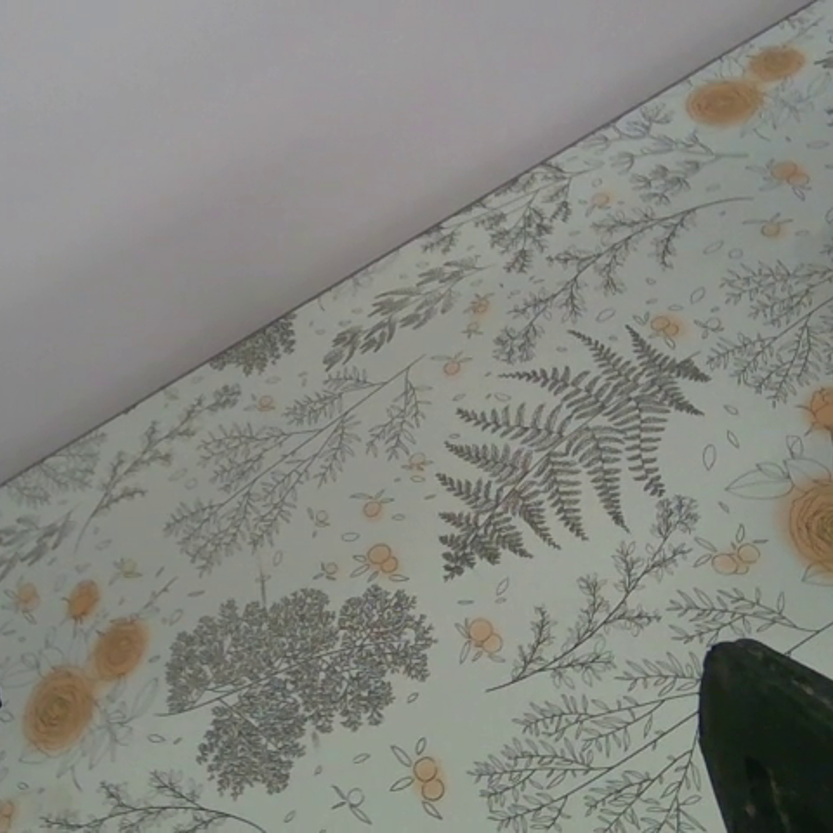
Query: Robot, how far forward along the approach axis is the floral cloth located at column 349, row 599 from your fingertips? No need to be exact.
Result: 0.21 m
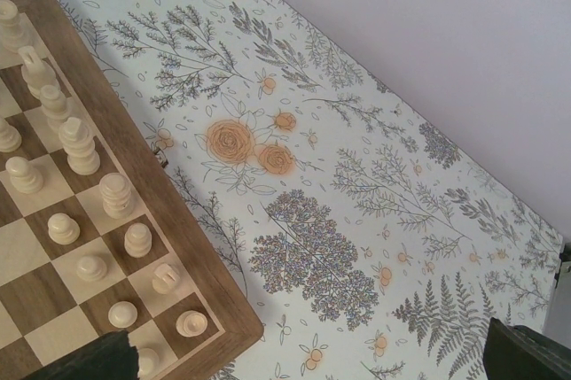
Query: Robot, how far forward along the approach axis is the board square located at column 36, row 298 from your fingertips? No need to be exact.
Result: 0.10 m
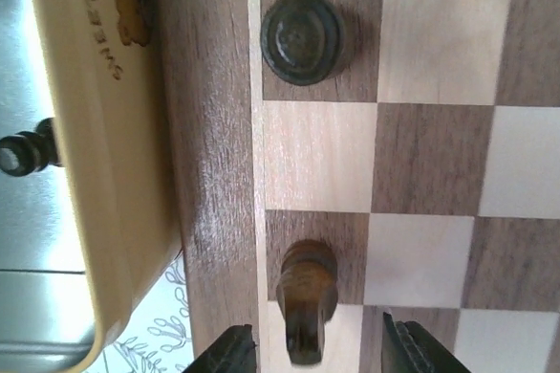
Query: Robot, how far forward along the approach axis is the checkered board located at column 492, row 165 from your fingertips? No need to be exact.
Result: 0.03 m
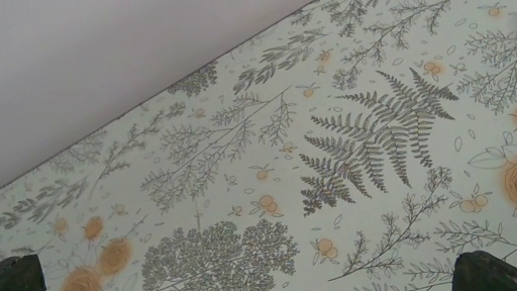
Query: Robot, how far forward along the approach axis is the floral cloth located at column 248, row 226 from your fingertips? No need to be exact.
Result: 0.21 m
